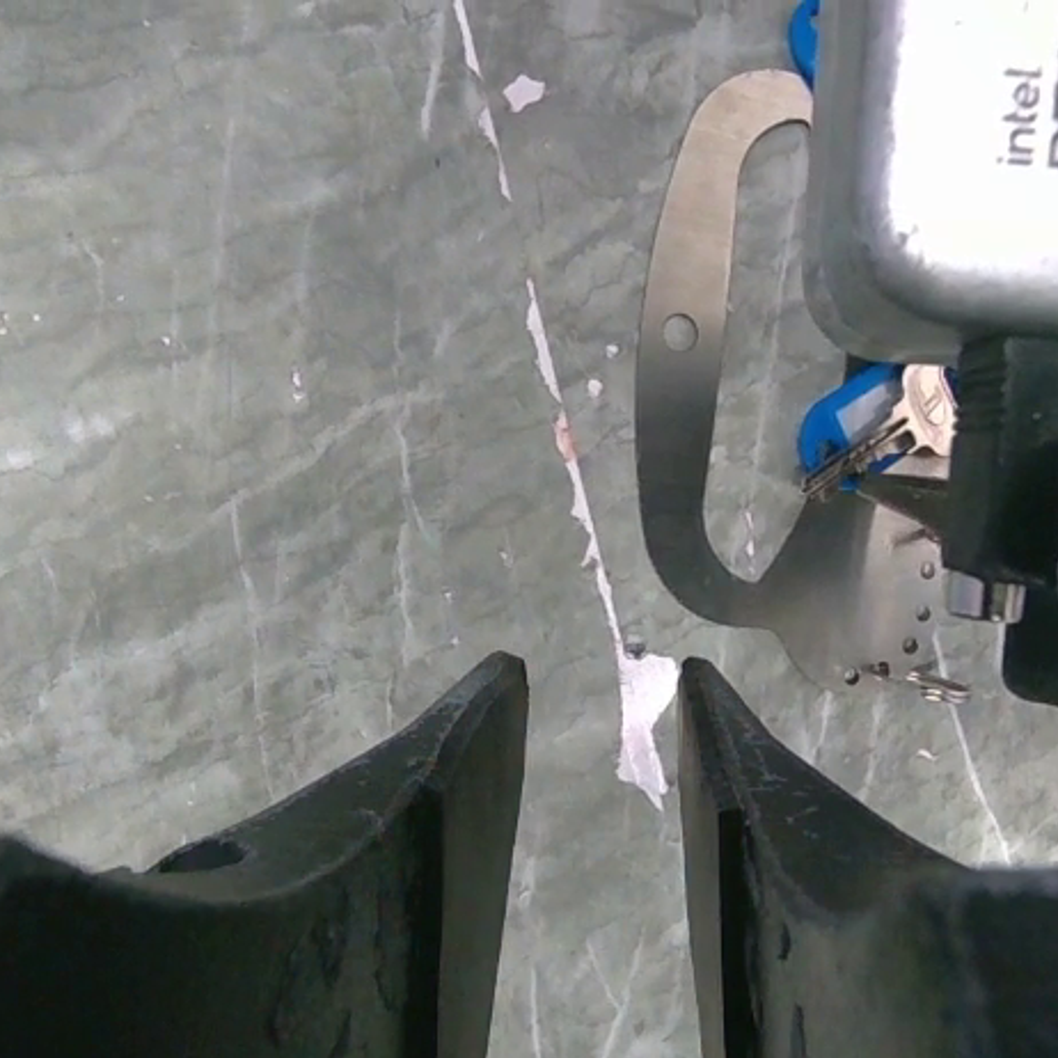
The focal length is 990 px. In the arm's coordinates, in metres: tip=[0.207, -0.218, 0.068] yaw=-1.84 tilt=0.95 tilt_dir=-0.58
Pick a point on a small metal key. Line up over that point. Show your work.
Small metal key: at (914, 433)
Spot straight below the gripper: (499, 640)
Error right in the image ~ 0.096 m
Error up in the image ~ 0.047 m
Image right, in the arm's axes = (cos(yaw), sin(yaw)) = (cos(-1.84), sin(-1.84)) = (-0.266, -0.964)
Image up, in the arm's axes = (-sin(yaw), cos(yaw)) = (0.964, -0.266)
Move = error right * image right + error up * image up = 0.096 * (-0.266, -0.964) + 0.047 * (0.964, -0.266) = (0.020, -0.105) m
Target = tip + move = (0.207, -0.218) + (0.020, -0.105) = (0.227, -0.323) m
Length of the move = sqrt(0.020**2 + (-0.105)**2) = 0.107 m
Lined up to begin with (within 0.02 m)? 0.107 >= 0.02, so no
